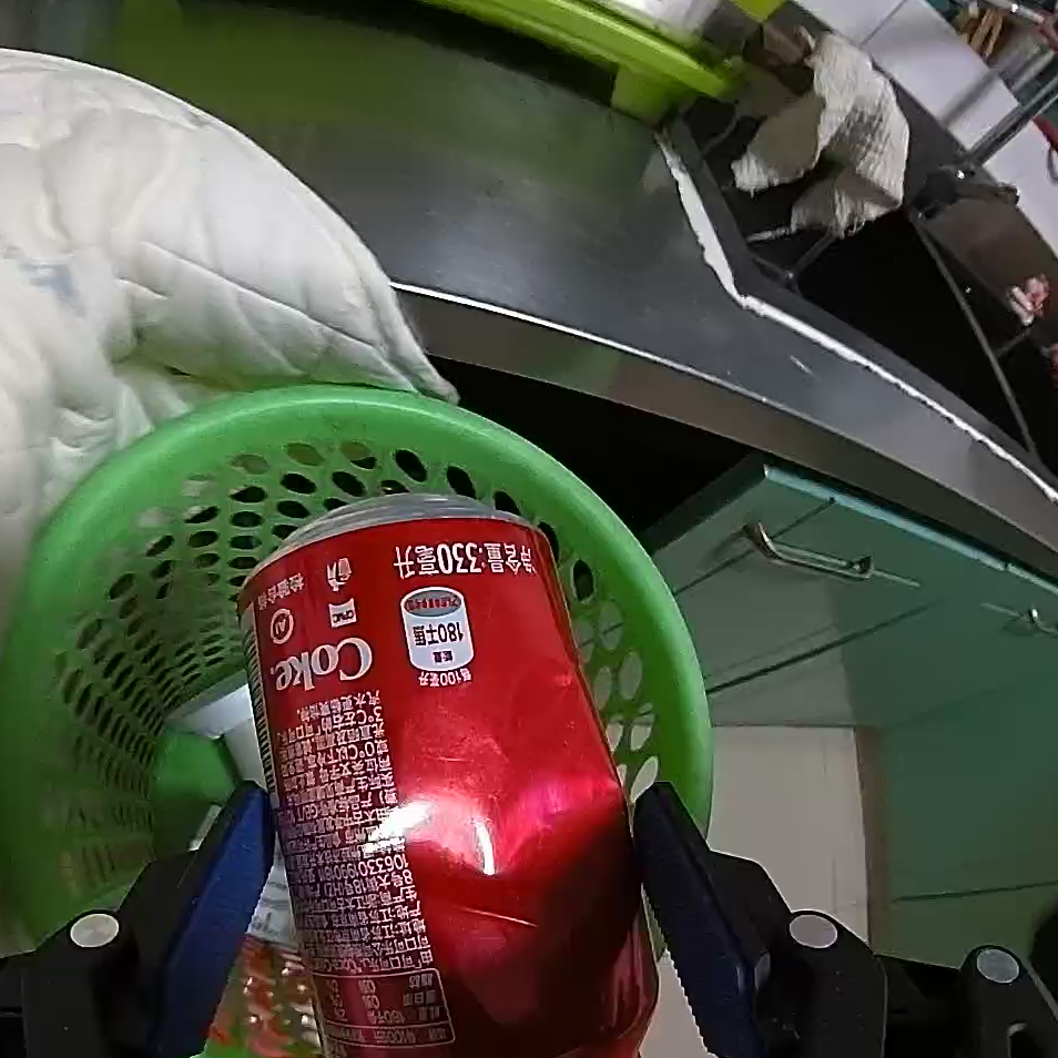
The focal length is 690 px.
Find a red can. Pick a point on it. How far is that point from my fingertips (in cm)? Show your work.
Where the fingertips would meet: pixel (452, 798), depth ≈ 13.1 cm
Red can: pixel (450, 805), depth ≈ 9.7 cm
Ahead = object depth − fingertip depth = 9.7 − 13.1 = -3.4 cm
Right of the fingertips ≈ 0.0 cm
Down from the fingertips ≈ -0.8 cm
Distance = √(ahead² + right² + down²) = √((-3.4)² + 0.0² + (-0.8)²) = 3.5 cm
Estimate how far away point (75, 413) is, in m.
0.185
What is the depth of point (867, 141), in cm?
25.9
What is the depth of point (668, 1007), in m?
0.958
